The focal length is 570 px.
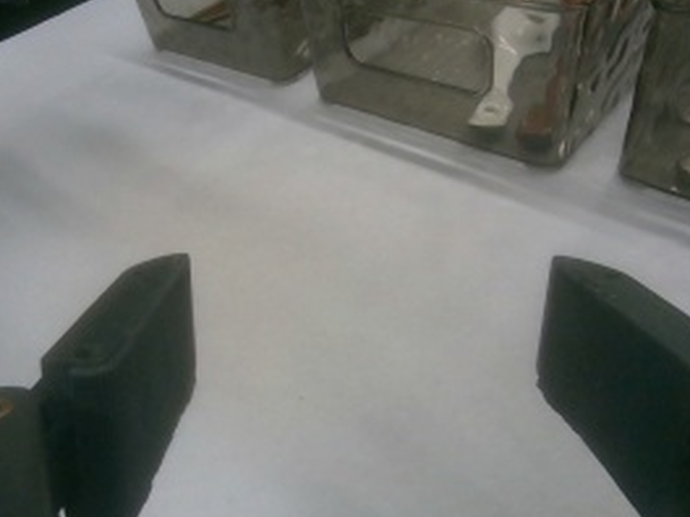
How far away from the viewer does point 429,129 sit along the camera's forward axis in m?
0.293

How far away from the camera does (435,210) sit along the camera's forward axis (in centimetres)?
25.7

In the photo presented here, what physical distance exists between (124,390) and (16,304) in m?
0.221

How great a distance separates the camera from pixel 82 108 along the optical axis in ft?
1.244

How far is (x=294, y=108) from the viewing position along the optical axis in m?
0.338

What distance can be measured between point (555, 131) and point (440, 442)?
0.145 meters

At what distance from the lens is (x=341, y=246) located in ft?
0.820

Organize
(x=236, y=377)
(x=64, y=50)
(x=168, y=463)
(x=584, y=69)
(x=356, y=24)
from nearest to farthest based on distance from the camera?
1. (x=168, y=463)
2. (x=236, y=377)
3. (x=584, y=69)
4. (x=356, y=24)
5. (x=64, y=50)

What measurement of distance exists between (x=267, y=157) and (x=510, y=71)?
131mm

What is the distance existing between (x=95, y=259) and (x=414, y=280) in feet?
0.499

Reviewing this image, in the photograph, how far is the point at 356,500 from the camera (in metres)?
0.172

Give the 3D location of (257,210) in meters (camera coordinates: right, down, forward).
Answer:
(-0.043, -0.024, 0.275)

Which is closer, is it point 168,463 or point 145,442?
point 145,442

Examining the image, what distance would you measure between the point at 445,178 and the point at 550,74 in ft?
0.211

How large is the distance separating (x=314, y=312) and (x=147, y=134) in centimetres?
18.8

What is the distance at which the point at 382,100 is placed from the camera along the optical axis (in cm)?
30.2

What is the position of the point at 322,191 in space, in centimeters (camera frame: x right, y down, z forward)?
(-1.1, -3.3, 27.9)

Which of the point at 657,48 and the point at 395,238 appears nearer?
the point at 657,48

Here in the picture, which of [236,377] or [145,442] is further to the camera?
[236,377]

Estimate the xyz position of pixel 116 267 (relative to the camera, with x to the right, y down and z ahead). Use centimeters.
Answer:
(-10.7, 0.4, 26.0)

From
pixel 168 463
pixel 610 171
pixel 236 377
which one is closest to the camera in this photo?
pixel 168 463

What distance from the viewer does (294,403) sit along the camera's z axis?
19.8 centimetres

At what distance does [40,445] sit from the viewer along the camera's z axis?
6.0 centimetres
